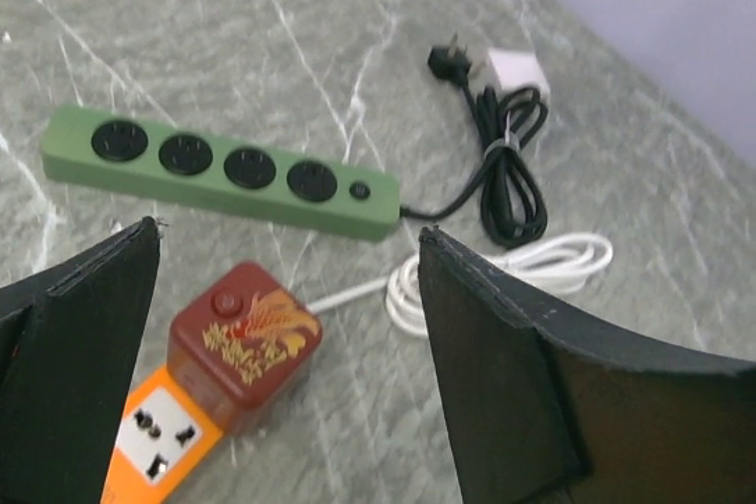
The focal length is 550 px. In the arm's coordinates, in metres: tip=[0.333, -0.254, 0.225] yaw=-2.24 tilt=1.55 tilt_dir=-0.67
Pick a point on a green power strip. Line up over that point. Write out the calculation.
Green power strip: at (102, 149)
Spot straight below the gripper: (229, 374)
Error right in the picture ≈ -0.094 m
Error up in the picture ≈ 0.155 m
Picture right, in the arm's axes = (cos(yaw), sin(yaw)) = (cos(-2.24), sin(-2.24)) = (-0.620, -0.784)
Picture up, in the arm's axes = (-sin(yaw), cos(yaw)) = (0.784, -0.620)
Move = error right × picture right + error up × picture up = -0.094 × (-0.620, -0.784) + 0.155 × (0.784, -0.620) = (0.180, -0.022) m
Target = tip + move = (0.333, -0.254) + (0.180, -0.022) = (0.513, -0.276) m
Length of the move = √(0.180² + (-0.022)²) = 0.181 m
Lined up before the move (within 0.02 m)? 0.181 ≥ 0.02, so no
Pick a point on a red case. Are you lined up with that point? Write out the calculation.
Red case: at (244, 337)
Spot straight below the gripper: (229, 374)
Error right in the picture ≈ 0.005 m
Error up in the picture ≈ 0.018 m
Picture right, in the arm's axes = (cos(yaw), sin(yaw)) = (cos(-2.24), sin(-2.24)) = (-0.620, -0.784)
Picture up, in the arm's axes = (-sin(yaw), cos(yaw)) = (0.784, -0.620)
Move = error right × picture right + error up × picture up = 0.005 × (-0.620, -0.784) + 0.018 × (0.784, -0.620) = (0.011, -0.015) m
Target = tip + move = (0.333, -0.254) + (0.011, -0.015) = (0.344, -0.269) m
Length of the move = √(0.011² + (-0.015)²) = 0.019 m
Lined up (within 0.02 m)? 0.019 < 0.02, so yes
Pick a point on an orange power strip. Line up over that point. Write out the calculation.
Orange power strip: at (166, 435)
Spot straight below the gripper: (229, 374)
Error right in the picture ≈ -0.022 m
Error up in the picture ≈ -0.014 m
Picture right, in the arm's axes = (cos(yaw), sin(yaw)) = (cos(-2.24), sin(-2.24)) = (-0.620, -0.784)
Picture up, in the arm's axes = (-sin(yaw), cos(yaw)) = (0.784, -0.620)
Move = error right × picture right + error up × picture up = -0.022 × (-0.620, -0.784) + (-0.014) × (0.784, -0.620) = (0.003, 0.026) m
Target = tip + move = (0.333, -0.254) + (0.003, 0.026) = (0.336, -0.228) m
Length of the move = √(0.003² + 0.026²) = 0.026 m
Lined up before the move (within 0.02 m)? 0.026 ≥ 0.02, so no
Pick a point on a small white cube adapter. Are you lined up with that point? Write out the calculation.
Small white cube adapter: at (507, 71)
Spot straight below the gripper: (229, 374)
Error right in the picture ≈ 0.239 m
Error up in the picture ≈ 0.324 m
Picture right, in the arm's axes = (cos(yaw), sin(yaw)) = (cos(-2.24), sin(-2.24)) = (-0.620, -0.784)
Picture up, in the arm's axes = (-sin(yaw), cos(yaw)) = (0.784, -0.620)
Move = error right × picture right + error up × picture up = 0.239 × (-0.620, -0.784) + 0.324 × (0.784, -0.620) = (0.106, -0.388) m
Target = tip + move = (0.333, -0.254) + (0.106, -0.388) = (0.439, -0.642) m
Length of the move = √(0.106² + (-0.388)²) = 0.402 m
Lined up (within 0.02 m)? 0.402 ≥ 0.02, so no
